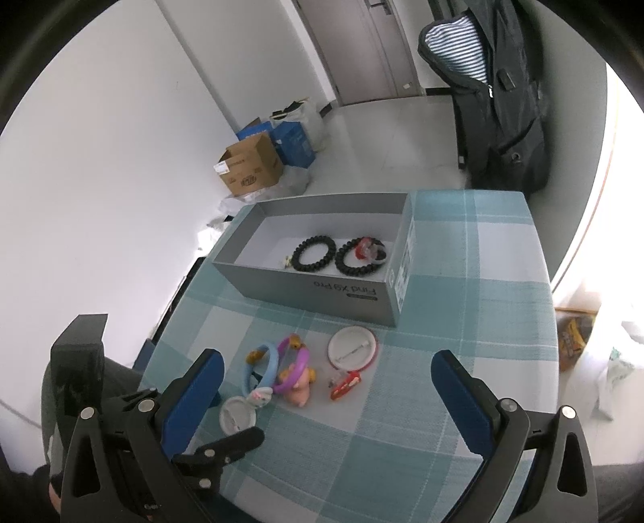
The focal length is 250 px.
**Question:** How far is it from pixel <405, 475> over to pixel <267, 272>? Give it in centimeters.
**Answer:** Approximately 18.9cm

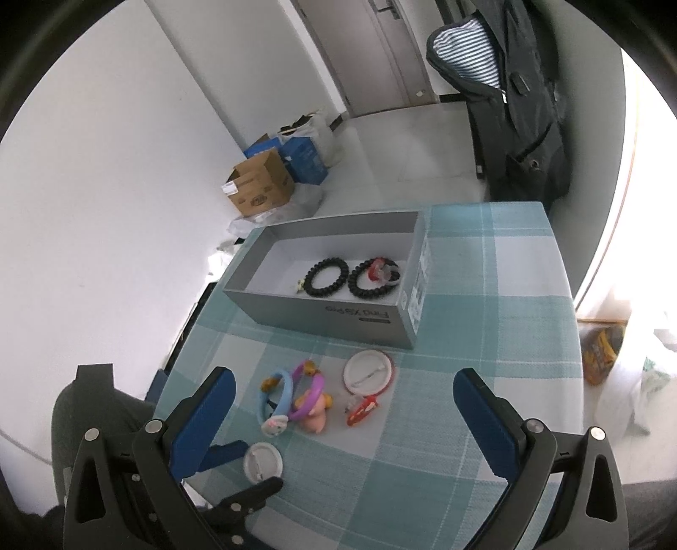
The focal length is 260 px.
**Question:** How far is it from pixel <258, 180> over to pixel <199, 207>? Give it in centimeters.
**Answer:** Approximately 30.9cm

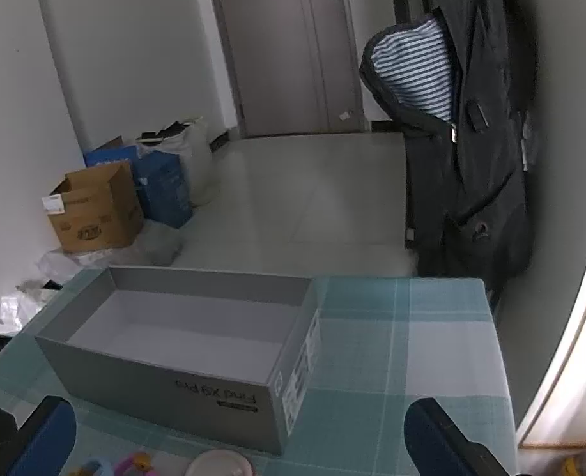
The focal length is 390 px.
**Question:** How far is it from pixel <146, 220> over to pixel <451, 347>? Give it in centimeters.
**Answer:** Approximately 122.6cm

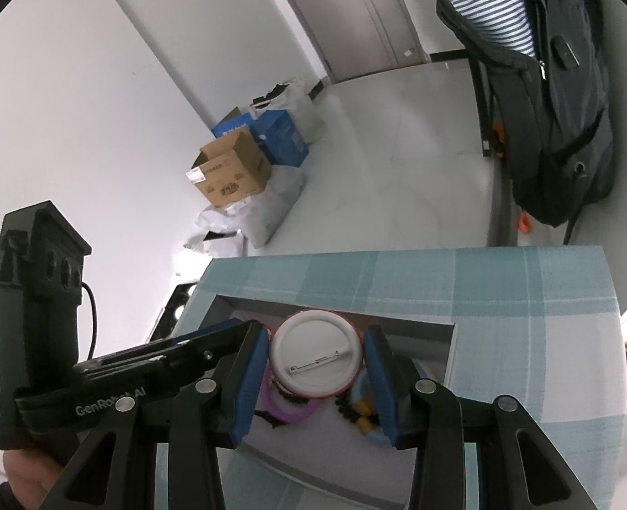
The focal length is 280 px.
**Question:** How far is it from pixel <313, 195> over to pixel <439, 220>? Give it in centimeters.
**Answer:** Approximately 54.1cm

